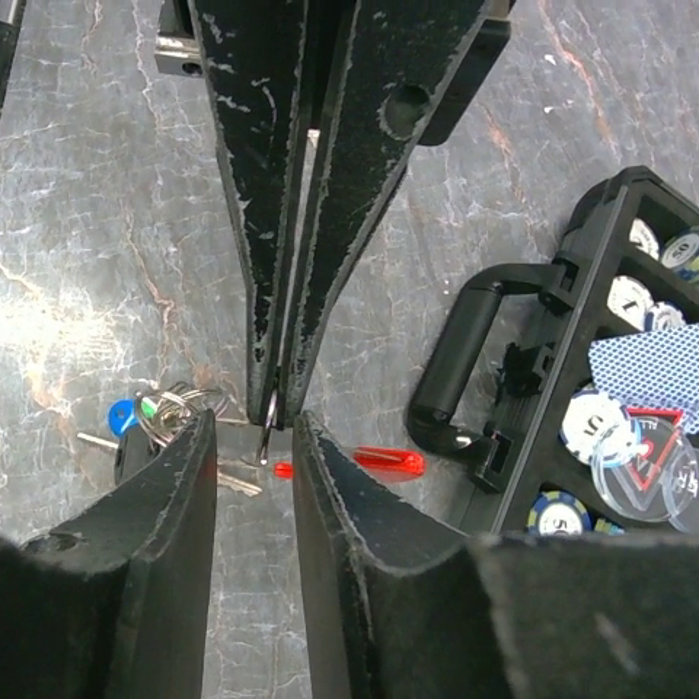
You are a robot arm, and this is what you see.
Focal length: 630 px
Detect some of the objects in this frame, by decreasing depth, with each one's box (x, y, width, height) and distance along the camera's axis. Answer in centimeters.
- poker chip: [629, 218, 31, 41], 42.0 cm
- poker chip: [644, 301, 43, 31], 39.6 cm
- poker chip: [607, 275, 47, 56], 39.5 cm
- poker chip: [561, 389, 75, 76], 35.4 cm
- poker chip: [527, 491, 64, 45], 33.4 cm

